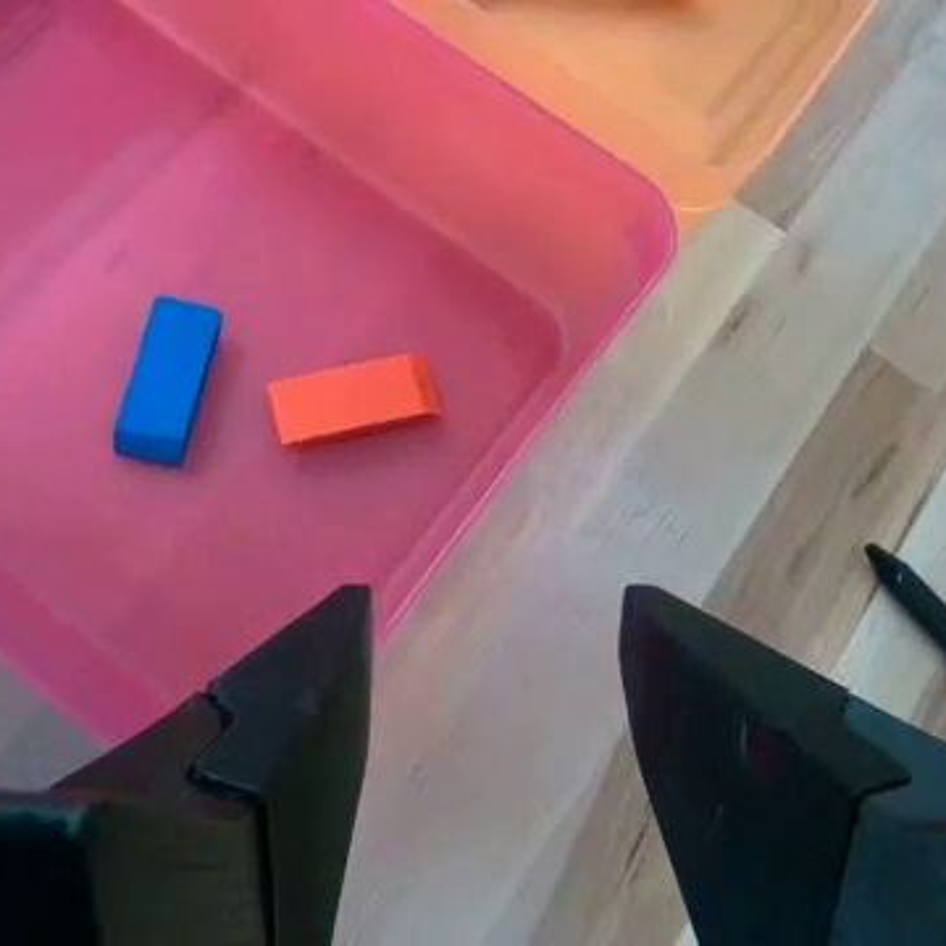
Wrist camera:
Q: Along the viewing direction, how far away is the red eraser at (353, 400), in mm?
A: Roughly 255 millimeters from the viewpoint.
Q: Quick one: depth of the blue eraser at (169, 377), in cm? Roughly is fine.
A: The blue eraser at (169, 377) sits about 25 centimeters away.
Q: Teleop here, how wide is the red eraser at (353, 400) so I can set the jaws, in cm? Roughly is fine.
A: Just about 2 centimeters.
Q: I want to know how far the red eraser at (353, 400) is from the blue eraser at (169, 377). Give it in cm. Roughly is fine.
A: Roughly 5 centimeters in a straight line.
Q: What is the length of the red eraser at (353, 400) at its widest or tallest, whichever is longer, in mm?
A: It's about 50 millimeters long.
